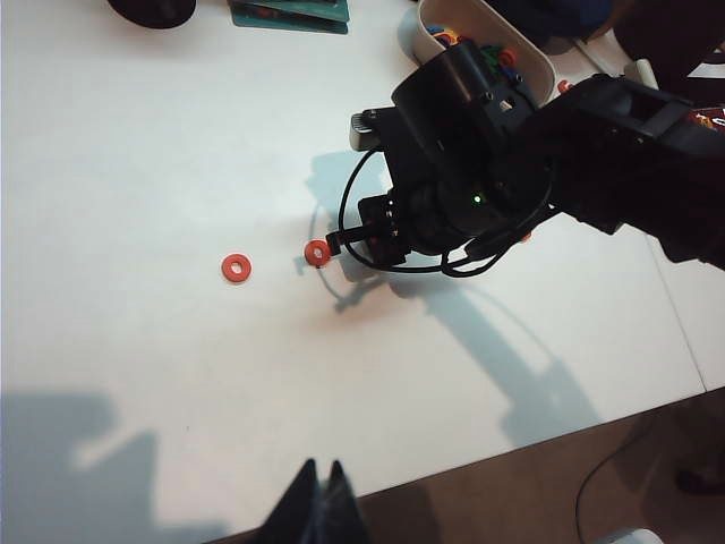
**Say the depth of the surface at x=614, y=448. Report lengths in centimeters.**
Somewhere near 139 cm.

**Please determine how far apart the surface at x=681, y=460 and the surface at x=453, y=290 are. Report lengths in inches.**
I get 52 in.

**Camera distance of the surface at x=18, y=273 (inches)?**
That's 15 in.

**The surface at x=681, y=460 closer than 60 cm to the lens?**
nope

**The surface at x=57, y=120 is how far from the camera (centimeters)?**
Roughly 44 cm from the viewpoint.

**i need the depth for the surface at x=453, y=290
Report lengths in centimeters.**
It's roughly 53 cm from the lens.

